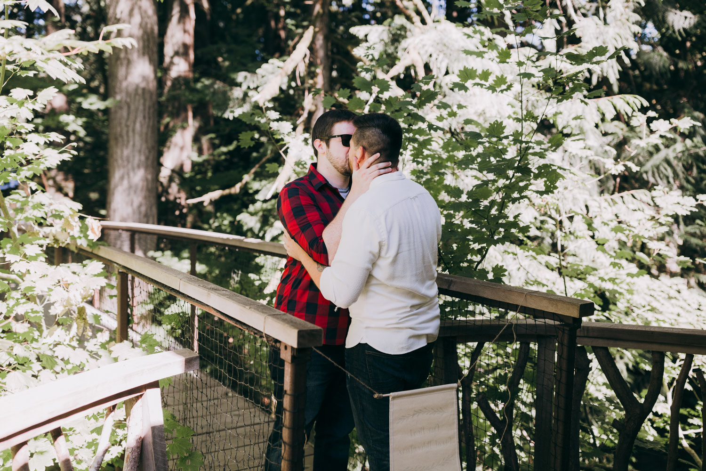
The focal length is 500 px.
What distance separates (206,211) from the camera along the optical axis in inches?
333

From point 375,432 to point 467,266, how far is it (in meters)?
1.60

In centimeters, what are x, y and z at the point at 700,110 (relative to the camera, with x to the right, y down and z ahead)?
(516, -185, 737)

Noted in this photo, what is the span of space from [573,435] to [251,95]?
5.77m

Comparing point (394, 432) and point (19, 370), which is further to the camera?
point (19, 370)

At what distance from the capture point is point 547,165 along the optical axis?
301 cm

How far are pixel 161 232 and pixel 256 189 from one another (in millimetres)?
3180

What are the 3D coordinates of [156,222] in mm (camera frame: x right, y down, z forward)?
(-2636, -180, 6668)

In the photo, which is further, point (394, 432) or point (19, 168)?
point (19, 168)

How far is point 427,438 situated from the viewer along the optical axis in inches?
63.6

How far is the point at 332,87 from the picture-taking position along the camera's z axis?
26.0 feet

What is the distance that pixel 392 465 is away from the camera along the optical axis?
1537 millimetres

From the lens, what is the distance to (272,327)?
1.42 meters

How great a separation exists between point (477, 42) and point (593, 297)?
2699 millimetres

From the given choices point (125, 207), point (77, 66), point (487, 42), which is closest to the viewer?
point (77, 66)

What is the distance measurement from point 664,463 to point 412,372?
7692 millimetres

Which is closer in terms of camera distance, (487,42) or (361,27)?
(487,42)

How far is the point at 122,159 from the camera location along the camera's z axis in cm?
606

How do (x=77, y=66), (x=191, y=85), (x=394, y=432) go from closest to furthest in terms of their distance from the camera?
(x=394, y=432) < (x=77, y=66) < (x=191, y=85)

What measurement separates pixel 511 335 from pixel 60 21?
9.15 m

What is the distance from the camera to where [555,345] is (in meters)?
2.25

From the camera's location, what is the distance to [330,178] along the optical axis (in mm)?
2035

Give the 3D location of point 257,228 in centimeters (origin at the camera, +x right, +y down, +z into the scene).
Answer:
(-139, -11, 718)
